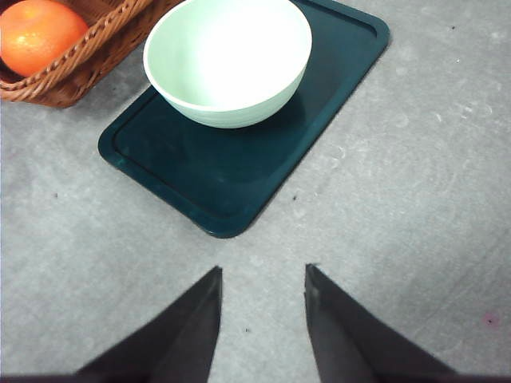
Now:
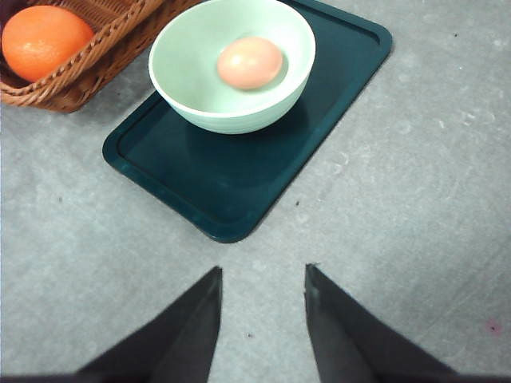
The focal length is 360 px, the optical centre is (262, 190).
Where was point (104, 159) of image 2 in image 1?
[100, 154]
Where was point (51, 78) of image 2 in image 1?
[45, 73]
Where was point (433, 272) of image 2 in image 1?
[430, 266]
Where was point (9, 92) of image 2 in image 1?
[3, 87]
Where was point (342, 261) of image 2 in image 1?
[339, 255]
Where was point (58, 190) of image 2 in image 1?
[54, 186]
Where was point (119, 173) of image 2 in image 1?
[115, 168]
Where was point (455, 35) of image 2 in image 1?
[453, 27]
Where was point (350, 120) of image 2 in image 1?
[347, 114]
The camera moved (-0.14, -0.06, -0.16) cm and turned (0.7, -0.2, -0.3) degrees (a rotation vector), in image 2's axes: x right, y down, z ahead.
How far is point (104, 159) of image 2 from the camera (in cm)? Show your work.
In image 1: (100, 154)
Lens distortion: small
With the camera's turn undone = (100, 154) rotated by (-0.7, 0.2, 0.3) degrees = (102, 158)
Parallax in x = 102 − 104 = -2 px, too small to triangulate
Depth ≈ 32.2 cm
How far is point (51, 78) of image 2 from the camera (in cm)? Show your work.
In image 1: (45, 73)
Lens distortion: small
With the camera's turn undone = (45, 73) rotated by (-0.7, 0.2, 0.3) degrees = (48, 77)
Parallax in x = 48 − 51 = -3 px, too small to triangulate
Depth ≈ 29.8 cm
